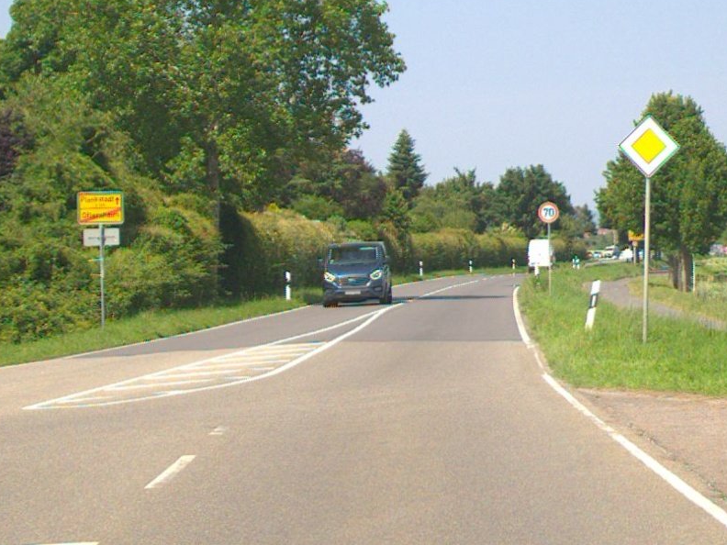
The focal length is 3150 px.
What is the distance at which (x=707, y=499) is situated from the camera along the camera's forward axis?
713 inches

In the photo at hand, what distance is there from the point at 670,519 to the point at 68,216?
208 feet

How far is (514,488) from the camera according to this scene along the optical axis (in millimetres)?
19148

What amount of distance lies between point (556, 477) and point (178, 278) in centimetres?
5835

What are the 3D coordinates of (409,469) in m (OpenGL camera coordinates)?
(0.31, -1.30, -20.90)

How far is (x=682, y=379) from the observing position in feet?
106

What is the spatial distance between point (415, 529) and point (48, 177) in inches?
2527

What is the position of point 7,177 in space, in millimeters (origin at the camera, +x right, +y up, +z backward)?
(-8997, 2392, -80018)

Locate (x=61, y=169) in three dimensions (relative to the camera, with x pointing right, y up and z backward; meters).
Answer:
(-7.66, 2.61, -80.26)

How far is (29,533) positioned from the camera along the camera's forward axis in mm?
16876

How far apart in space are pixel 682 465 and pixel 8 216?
53.8 m

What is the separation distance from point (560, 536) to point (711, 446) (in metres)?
7.13

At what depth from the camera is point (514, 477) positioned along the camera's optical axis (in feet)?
65.4

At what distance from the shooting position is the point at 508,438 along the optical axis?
79.0ft

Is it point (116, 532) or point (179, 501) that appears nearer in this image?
point (116, 532)

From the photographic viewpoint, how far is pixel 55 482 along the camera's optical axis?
20.6 m

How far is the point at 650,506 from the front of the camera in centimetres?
1771

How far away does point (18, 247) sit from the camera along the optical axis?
75942mm

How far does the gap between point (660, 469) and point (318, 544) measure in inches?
209
